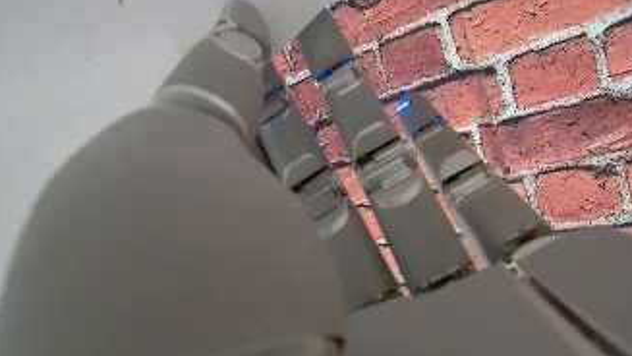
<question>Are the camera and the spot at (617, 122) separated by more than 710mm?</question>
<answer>No.</answer>
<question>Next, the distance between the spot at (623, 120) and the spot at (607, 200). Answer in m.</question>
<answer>Roughly 0.085m.</answer>
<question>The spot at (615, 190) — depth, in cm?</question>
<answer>Roughly 47.9cm.</answer>
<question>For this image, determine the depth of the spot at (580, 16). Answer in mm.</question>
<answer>Roughly 448mm.</answer>
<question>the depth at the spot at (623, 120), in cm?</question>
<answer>Roughly 45.6cm.</answer>
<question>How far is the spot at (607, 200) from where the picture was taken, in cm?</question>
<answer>Roughly 48.6cm.</answer>
